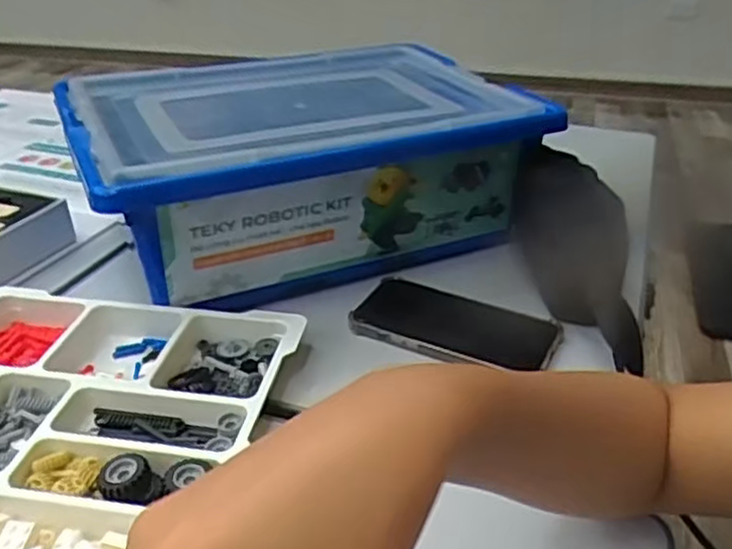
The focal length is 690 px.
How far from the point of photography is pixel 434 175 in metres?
0.599

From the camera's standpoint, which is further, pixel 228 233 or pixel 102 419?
pixel 228 233

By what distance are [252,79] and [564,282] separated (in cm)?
38.0

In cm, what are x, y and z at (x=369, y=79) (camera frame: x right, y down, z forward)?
(0.4, -20.7, 73.5)

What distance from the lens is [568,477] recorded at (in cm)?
32.4

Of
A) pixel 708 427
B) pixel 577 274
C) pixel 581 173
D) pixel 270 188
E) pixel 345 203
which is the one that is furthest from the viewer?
pixel 577 274

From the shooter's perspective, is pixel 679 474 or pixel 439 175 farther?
pixel 439 175

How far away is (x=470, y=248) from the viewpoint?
66.3 centimetres

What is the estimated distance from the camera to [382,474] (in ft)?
0.654

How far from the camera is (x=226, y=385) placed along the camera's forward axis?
499 mm

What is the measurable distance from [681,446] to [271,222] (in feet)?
1.102

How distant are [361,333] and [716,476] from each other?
0.288 meters

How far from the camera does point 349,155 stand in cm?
53.3

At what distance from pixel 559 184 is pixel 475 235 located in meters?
0.090

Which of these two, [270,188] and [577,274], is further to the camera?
[577,274]

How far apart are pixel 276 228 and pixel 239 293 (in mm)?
63

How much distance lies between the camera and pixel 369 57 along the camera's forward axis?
75.7 cm

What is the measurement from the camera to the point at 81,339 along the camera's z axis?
1.845 feet

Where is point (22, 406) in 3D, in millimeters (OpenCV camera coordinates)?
(-234, 90, 471)

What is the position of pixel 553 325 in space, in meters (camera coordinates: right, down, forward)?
(0.152, 0.041, 0.562)

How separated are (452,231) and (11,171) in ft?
1.875

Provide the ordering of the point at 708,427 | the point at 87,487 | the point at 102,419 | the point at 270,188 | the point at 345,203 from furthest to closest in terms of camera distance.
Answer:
the point at 345,203 → the point at 270,188 → the point at 102,419 → the point at 87,487 → the point at 708,427

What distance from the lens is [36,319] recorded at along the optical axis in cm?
57.0
